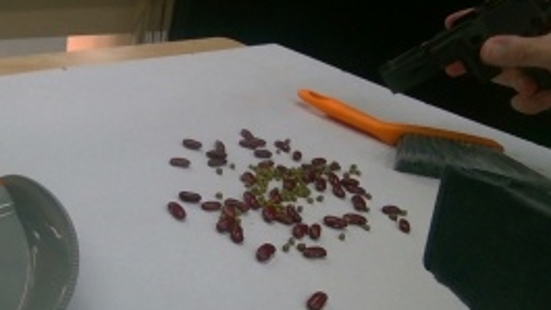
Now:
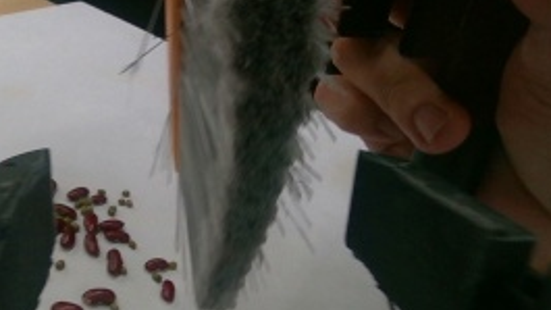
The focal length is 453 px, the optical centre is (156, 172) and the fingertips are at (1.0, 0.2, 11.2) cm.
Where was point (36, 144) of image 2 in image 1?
[279, 130]
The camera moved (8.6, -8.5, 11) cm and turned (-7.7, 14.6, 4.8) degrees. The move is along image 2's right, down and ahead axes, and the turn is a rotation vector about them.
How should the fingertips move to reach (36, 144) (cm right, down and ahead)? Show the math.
In image 1: (279, 130)
Lens distortion: small
Without the rotation = (279, 130) rotated by (7.7, -14.6, -4.8) degrees = (156, 64)
Disparity in x = 156 − 36 = 120 px
Pixels from centre = 156 − 156 = 0 px
Depth = (focal length × move right − pixels from centre × move ahead) / disparity = (453 × 8.6 − 0 × 11) / 120 = (3895.8 − 0) / 120 = 3895.8 / 120 = 32.5 cm
Right of the camera = (x − centre x) × depth / focal length = (36 − 156) × 32.5 / 453 = -8.6 cm
Down from the camera = (y − centre y) × depth / focal length = (144 − 172) × 32.5 / 453 = -2.0 cm
From the fingertips = (right, down, depth) − fingertips = (-8.6, -2.0, 32.5) − (1.0, 0.2, 11.2) = (-9.6, -2.2, 21.3) cm
Between the fingers? no
